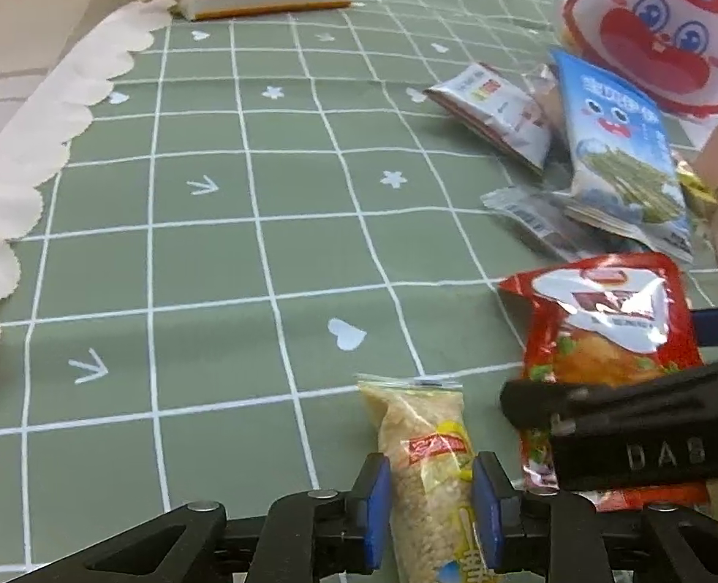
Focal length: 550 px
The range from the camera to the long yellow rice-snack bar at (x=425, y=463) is 14 cm.
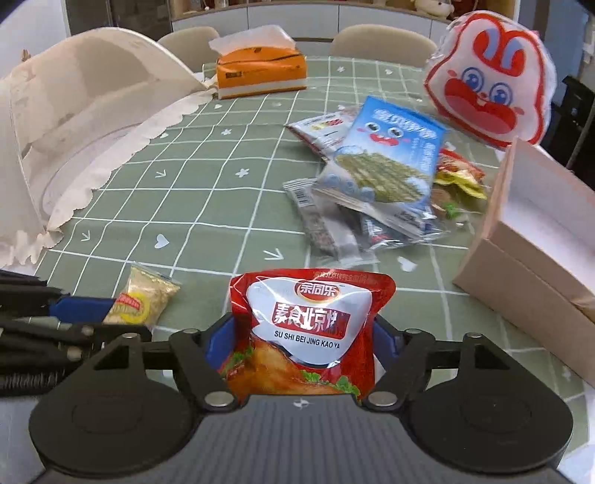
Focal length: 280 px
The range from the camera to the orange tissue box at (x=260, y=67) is 39 cm.
